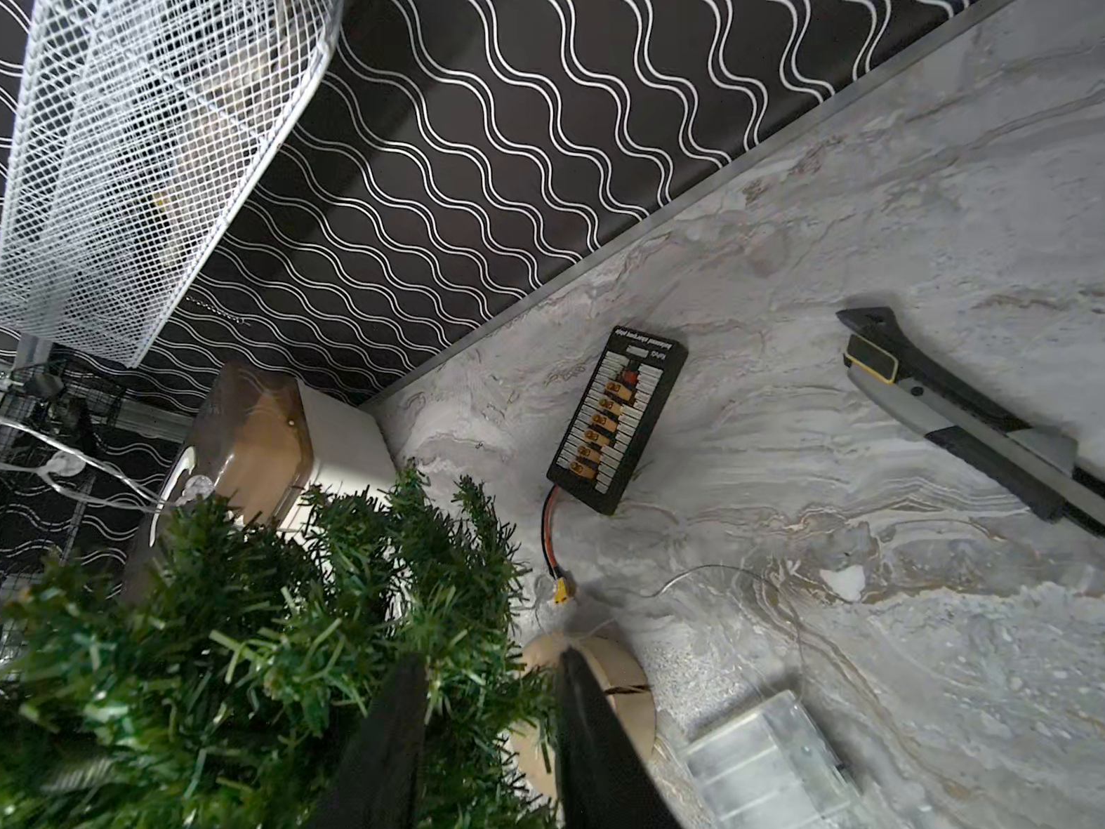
The longest visible dimension of the black connector board is 14.5 centimetres.
In reality, the black connector board is 7.0 centimetres wide.
The black connector board at pixel (619,416) lies at a distance from the utility knife at pixel (982,423) of about 21.3 centimetres.
The scene depth at the black connector board is 39.5 centimetres.
